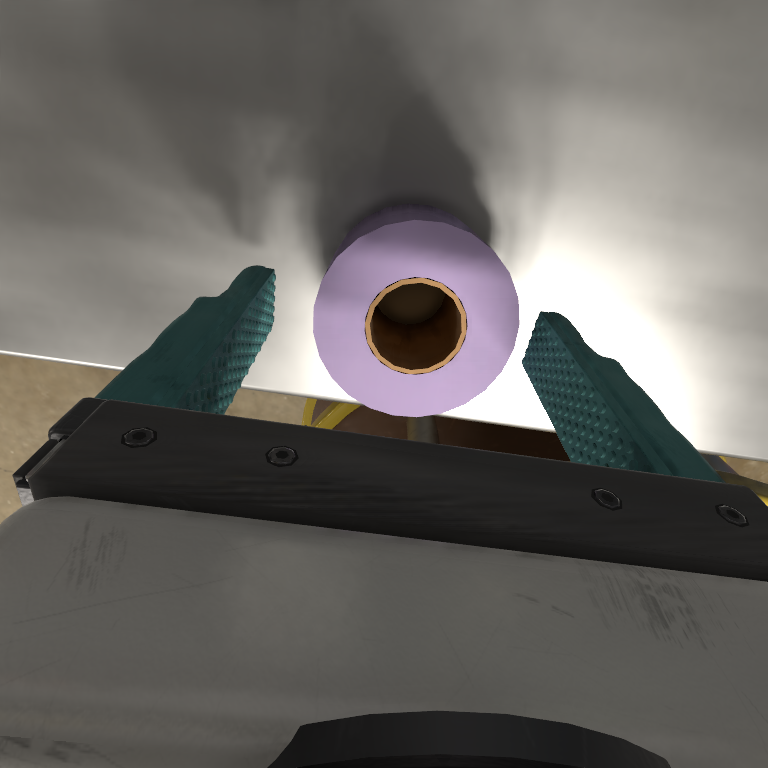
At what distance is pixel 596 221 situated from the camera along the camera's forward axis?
0.669 feet

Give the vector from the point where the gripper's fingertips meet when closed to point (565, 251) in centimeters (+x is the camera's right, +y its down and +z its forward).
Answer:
(7.4, -3.4, 2.6)

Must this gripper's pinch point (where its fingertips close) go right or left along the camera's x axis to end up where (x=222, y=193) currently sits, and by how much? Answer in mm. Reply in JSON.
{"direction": "left", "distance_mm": 77}

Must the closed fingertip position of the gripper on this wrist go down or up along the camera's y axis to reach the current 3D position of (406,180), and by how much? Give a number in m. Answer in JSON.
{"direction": "up", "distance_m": 0.060}

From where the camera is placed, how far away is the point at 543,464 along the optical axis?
78 mm

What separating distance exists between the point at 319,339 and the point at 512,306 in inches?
2.81

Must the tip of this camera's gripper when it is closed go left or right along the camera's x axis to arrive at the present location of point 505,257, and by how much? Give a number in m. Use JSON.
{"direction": "right", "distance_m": 0.047}

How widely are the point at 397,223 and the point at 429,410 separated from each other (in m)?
0.073

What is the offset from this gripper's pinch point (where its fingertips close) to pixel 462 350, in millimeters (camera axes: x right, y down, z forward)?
(21, 13, -8)

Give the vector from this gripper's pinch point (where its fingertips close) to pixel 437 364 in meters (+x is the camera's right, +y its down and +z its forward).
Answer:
(0.012, 0.018, -0.006)

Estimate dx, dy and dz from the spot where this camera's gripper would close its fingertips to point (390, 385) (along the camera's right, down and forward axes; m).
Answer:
(-0.006, 0.026, -0.001)

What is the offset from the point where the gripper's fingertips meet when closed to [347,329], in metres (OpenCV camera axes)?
(-0.022, 0.006, -0.012)

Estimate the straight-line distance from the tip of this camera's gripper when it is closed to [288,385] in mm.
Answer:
85

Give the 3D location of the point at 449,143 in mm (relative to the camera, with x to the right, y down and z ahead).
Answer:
(27, -98, 191)

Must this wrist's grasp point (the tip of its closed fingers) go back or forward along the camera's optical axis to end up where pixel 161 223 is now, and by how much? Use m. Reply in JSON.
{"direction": "forward", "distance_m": 0.021}

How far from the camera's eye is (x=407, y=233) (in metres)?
0.157

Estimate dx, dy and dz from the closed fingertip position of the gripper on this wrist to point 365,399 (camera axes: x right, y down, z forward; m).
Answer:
(-0.015, 0.032, 0.001)

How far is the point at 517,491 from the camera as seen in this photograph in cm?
7.1

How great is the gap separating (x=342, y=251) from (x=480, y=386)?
7.3 centimetres

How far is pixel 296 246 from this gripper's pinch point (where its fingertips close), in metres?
0.065
